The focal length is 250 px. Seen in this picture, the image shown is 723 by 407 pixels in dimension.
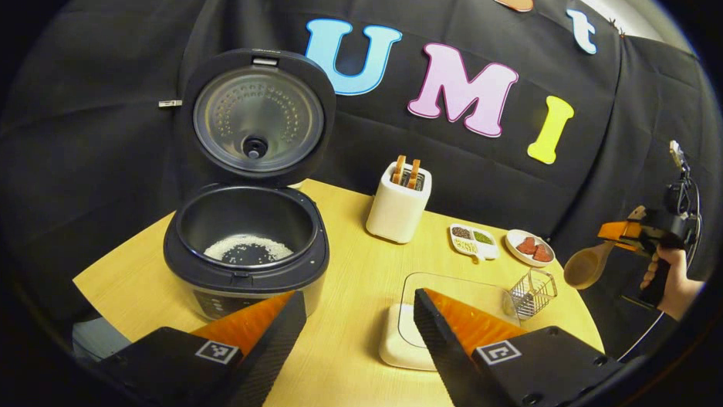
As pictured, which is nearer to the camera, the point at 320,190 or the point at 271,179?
the point at 271,179

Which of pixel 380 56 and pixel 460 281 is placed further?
pixel 380 56

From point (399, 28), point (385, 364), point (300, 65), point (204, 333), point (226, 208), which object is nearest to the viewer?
point (204, 333)

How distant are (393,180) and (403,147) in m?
0.253

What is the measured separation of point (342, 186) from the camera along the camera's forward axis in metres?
0.865

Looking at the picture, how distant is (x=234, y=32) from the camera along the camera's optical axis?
613 mm

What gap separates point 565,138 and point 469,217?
0.557 meters

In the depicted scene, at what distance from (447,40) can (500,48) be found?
19.9 centimetres

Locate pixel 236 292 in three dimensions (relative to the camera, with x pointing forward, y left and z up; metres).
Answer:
(0.231, 0.136, -0.114)

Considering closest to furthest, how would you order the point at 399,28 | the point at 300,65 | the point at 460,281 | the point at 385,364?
the point at 300,65, the point at 385,364, the point at 460,281, the point at 399,28

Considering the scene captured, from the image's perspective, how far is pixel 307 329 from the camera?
0.347 m

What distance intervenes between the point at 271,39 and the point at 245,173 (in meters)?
0.651

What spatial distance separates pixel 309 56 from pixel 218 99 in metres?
0.543

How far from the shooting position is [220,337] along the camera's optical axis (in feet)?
0.266

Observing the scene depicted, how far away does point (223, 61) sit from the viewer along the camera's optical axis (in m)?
0.229

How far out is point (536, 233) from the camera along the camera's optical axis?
900 mm

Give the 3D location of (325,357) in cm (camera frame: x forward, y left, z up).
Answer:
(30.6, 5.4, -26.9)

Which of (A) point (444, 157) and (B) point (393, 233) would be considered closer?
(B) point (393, 233)

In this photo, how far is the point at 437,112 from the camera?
731mm

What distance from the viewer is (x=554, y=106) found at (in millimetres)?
643

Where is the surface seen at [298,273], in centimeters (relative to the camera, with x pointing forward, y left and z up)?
(28.2, 7.5, -9.7)

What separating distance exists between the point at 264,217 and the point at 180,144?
2.316 feet

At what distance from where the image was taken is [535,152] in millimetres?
741
